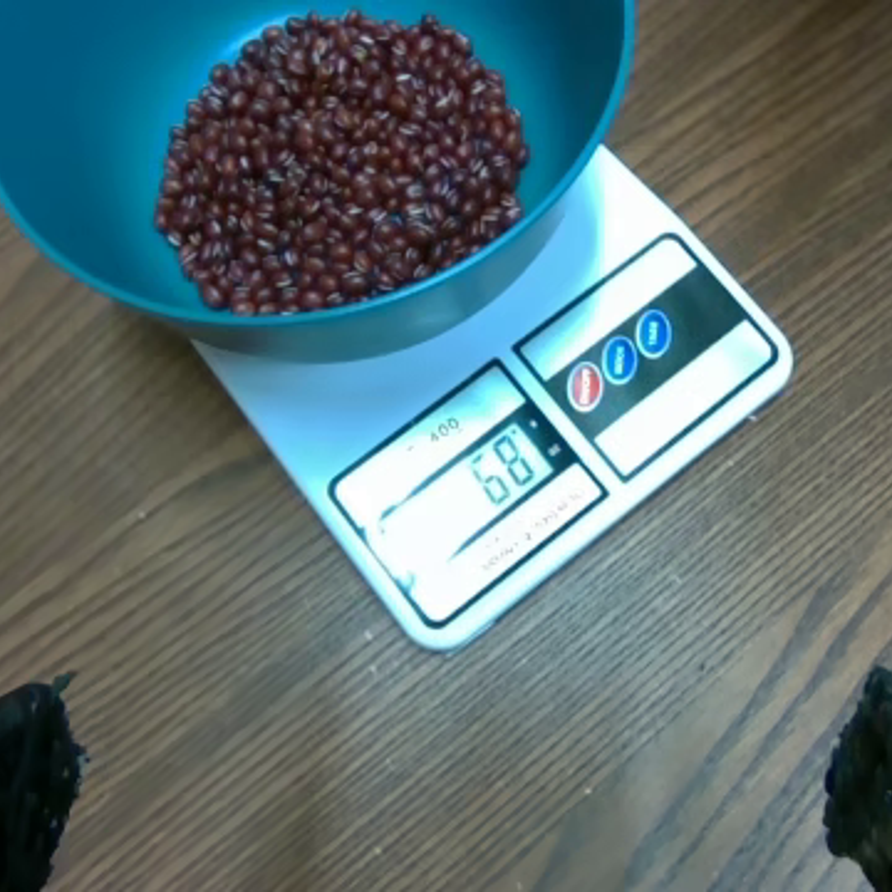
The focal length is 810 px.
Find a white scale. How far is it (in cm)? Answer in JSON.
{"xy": [474, 447], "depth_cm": 25.0}
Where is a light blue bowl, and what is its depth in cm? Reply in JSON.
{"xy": [87, 65], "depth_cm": 23.5}
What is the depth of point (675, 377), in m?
0.26
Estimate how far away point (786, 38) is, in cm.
31.5
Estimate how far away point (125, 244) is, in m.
0.24
